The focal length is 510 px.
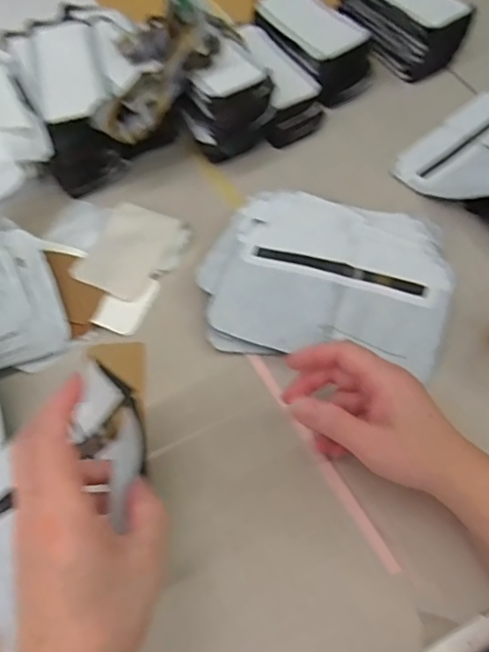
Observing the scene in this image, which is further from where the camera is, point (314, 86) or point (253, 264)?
point (314, 86)

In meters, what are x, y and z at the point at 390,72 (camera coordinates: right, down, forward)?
(0.176, -0.307, 0.662)

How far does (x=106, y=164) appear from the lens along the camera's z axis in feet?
1.793

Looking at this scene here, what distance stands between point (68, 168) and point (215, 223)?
161 millimetres

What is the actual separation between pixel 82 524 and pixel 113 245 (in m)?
0.327

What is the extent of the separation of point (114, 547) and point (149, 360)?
0.223 meters

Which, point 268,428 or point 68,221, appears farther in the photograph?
point 68,221

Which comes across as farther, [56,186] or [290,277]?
[56,186]

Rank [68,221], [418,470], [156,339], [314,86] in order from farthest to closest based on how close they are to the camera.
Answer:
[314,86], [68,221], [156,339], [418,470]

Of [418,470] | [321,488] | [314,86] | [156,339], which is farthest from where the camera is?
[314,86]

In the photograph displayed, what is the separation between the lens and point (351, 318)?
44.3cm

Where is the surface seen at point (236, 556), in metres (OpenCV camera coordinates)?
(-0.006, 0.166, 0.353)

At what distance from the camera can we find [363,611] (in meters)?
0.332

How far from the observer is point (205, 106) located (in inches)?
20.52

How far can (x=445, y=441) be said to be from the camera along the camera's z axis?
0.326m

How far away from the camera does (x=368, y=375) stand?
13.56 inches

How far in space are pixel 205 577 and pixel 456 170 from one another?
1.571ft

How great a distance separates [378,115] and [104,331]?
1.508 ft

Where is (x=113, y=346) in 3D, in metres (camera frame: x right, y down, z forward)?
(-0.118, 0.019, 0.447)

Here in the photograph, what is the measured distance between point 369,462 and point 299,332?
0.465 feet

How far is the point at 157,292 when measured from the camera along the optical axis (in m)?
0.478

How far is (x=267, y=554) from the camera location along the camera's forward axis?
354 millimetres

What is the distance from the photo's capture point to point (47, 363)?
42.9 centimetres
